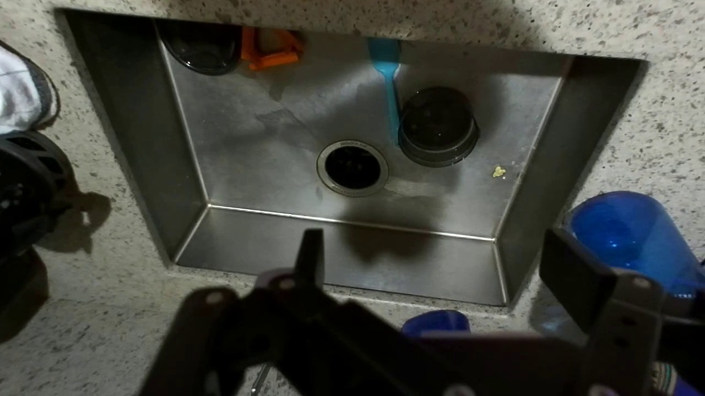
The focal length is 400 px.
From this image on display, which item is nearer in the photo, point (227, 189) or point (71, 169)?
point (71, 169)

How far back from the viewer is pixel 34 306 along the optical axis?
0.702m

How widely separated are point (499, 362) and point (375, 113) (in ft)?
1.671

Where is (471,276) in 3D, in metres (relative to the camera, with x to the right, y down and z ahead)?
(0.186, 0.124, 0.648)

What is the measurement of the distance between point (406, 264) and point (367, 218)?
108mm

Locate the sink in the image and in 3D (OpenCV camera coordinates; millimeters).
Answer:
(253, 161), at (-166, -60, 657)

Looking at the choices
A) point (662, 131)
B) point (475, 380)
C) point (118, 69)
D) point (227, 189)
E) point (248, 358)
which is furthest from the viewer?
point (227, 189)

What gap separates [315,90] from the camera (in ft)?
1.828

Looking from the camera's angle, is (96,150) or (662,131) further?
(96,150)

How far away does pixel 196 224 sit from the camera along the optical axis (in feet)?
2.289

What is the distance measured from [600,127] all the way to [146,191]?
0.545 metres

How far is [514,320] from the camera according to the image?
598 mm

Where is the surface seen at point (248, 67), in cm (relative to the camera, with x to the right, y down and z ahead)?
(-14.5, -17.7, 54.5)

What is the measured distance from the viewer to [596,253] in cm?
38.8

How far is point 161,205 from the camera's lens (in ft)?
1.933

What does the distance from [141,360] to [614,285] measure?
2.324ft

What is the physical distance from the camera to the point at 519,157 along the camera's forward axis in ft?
1.922

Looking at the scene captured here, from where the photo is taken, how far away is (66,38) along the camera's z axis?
383 mm
